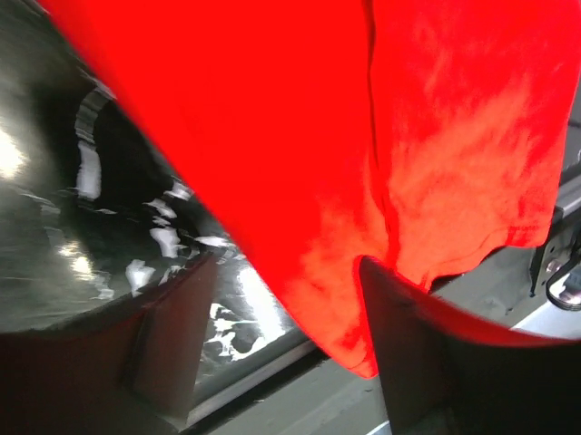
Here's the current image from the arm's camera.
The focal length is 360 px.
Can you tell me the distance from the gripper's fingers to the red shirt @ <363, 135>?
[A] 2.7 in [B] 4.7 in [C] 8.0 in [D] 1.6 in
[A] 2.7 in
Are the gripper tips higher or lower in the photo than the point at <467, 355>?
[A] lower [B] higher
[B] higher
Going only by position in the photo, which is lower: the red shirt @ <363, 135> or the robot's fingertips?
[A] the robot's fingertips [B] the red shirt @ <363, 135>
[A] the robot's fingertips
